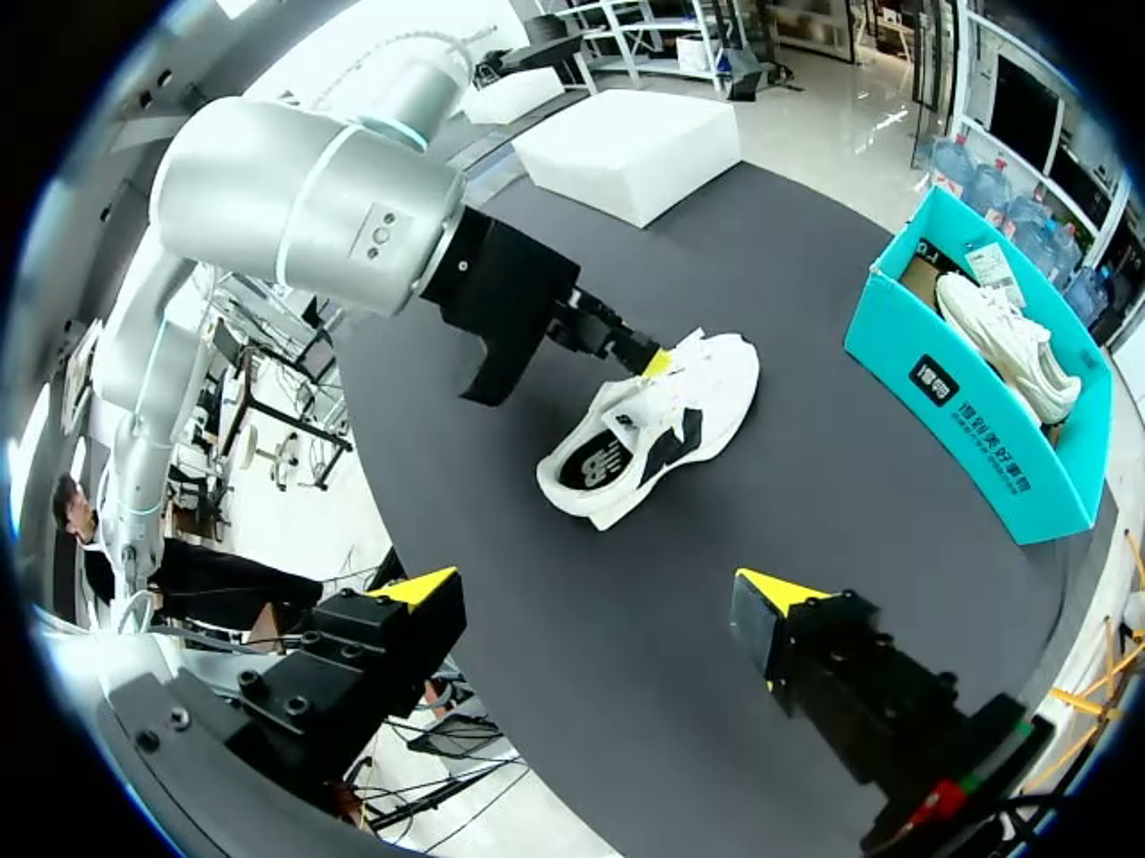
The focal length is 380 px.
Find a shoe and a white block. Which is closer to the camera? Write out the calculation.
Shoe: at (646, 428), depth ≈ 38.5 cm
White block: at (627, 152), depth ≈ 46.3 cm
Comparison: 38.5 < 46.3
Answer: shoe
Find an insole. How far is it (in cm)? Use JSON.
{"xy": [594, 465], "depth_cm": 42.3}
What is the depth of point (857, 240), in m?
0.449
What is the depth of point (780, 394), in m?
0.423
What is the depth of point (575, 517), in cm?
45.7
